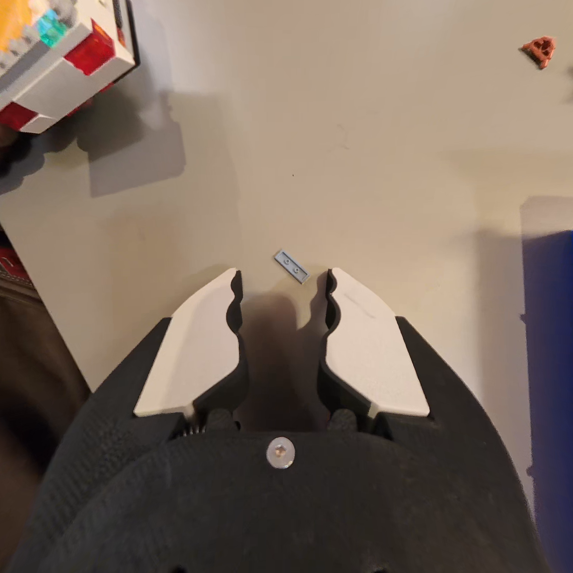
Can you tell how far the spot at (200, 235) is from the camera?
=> 6.3 in
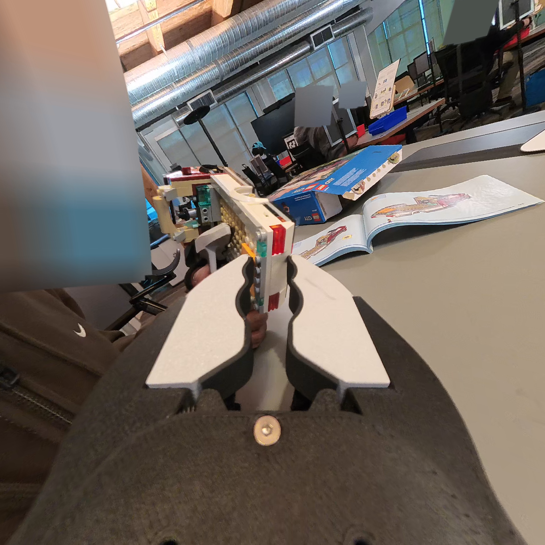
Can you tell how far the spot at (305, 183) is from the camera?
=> 21.8 in
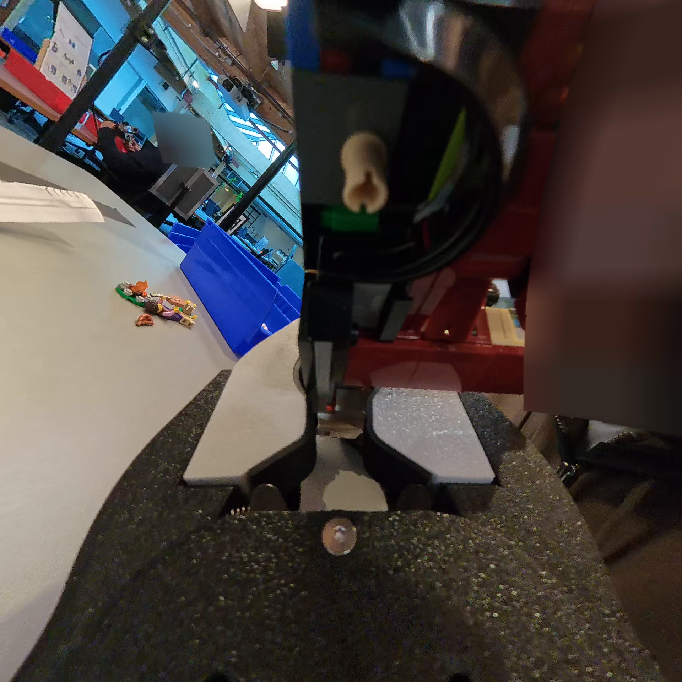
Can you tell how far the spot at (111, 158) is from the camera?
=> 64.8 in
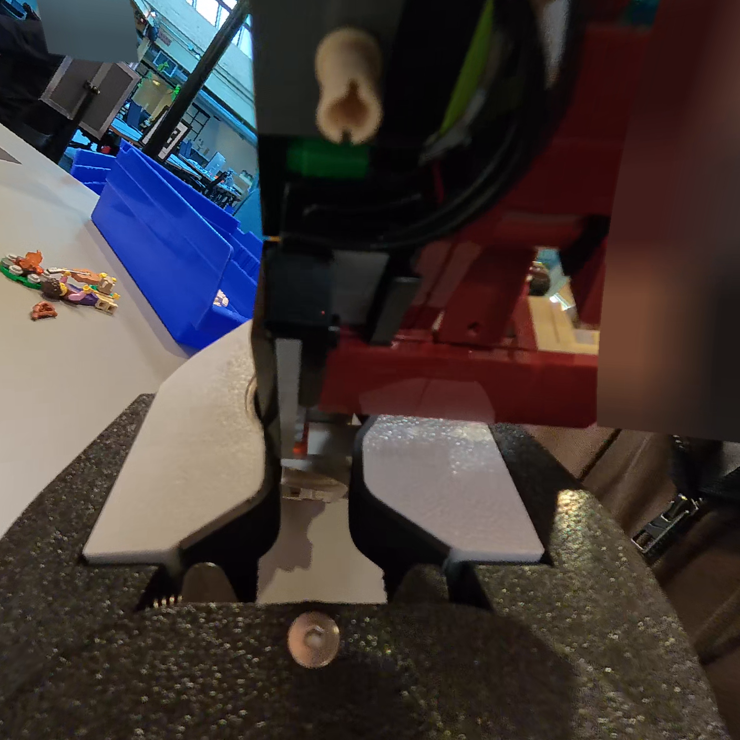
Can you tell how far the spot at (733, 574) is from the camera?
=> 8.0 in
